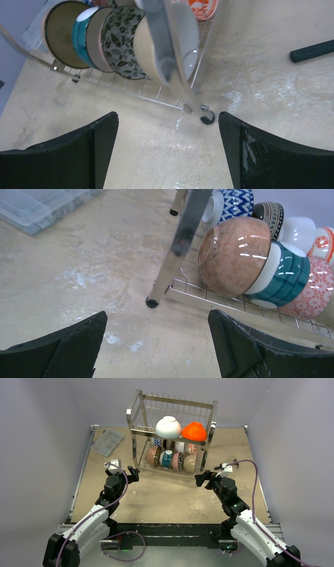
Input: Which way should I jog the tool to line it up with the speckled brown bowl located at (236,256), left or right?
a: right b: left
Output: a
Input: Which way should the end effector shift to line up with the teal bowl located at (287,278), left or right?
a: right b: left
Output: a
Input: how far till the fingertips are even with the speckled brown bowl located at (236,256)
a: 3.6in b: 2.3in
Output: a
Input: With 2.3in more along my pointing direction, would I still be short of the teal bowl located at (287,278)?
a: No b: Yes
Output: b
